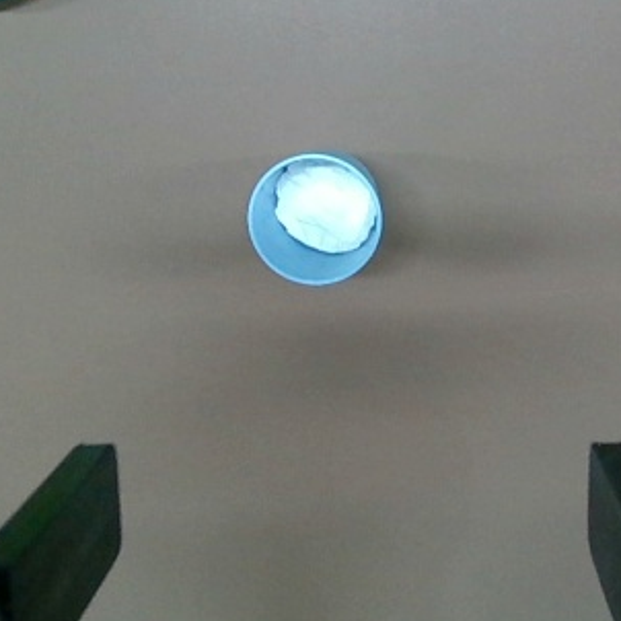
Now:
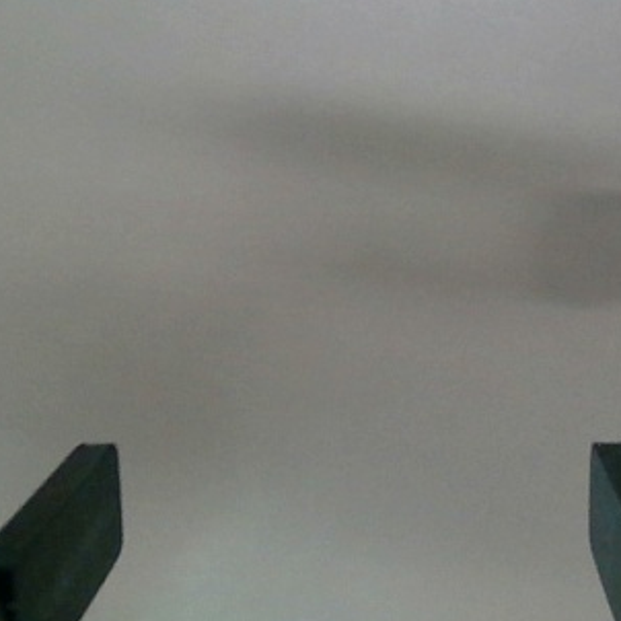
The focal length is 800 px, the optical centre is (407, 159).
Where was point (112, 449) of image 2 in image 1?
on the gripper
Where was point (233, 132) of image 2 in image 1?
[433, 168]
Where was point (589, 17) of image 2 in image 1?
out of view
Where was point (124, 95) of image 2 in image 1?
[332, 154]
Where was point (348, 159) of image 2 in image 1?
[538, 173]
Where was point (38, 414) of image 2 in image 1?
[287, 467]
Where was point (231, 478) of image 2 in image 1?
[474, 496]
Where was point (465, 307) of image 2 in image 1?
out of view
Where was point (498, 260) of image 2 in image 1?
out of view
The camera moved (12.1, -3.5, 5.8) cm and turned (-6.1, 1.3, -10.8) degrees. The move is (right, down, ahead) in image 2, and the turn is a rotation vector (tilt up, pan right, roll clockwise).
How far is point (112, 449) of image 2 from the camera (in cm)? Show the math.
Match in image 1: it moves with the camera, so can't triangulate
Estimated depth ≈ 15.4 cm
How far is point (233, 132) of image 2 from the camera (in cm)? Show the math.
Match in image 1: (433, 168)
Lens distortion: small
With the camera's turn undone = (433, 168) rotated by (6.1, -1.3, 10.8) degrees = (421, 86)
Disparity in x = 421 − 233 = 188 px
Pixels from centre = 421 − 407 = 14 px
Depth = (focal length × move right − pixels from centre × move ahead) ÷ disparity = (800 × 12.1 − 14 × 5.8) ÷ 188 = (9680 − 81.2) ÷ 188 = 9598.8 ÷ 188 = 51.1 cm
